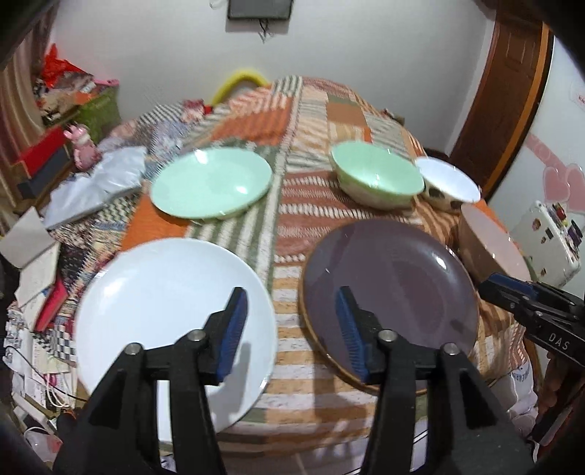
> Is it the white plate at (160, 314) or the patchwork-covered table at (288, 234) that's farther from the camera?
the patchwork-covered table
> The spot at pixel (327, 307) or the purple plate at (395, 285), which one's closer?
the spot at pixel (327, 307)
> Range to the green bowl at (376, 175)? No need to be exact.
around 35 cm
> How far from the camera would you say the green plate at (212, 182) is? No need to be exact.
around 31 cm
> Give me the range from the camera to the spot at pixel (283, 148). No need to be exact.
around 42 cm
